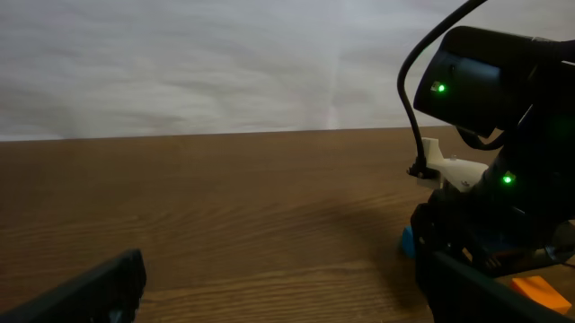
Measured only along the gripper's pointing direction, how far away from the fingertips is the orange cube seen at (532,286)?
Approximately 0.103 metres.

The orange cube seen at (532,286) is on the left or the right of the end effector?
Right.

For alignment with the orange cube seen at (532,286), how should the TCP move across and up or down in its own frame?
0.193 metres to the right, 0.116 metres down.

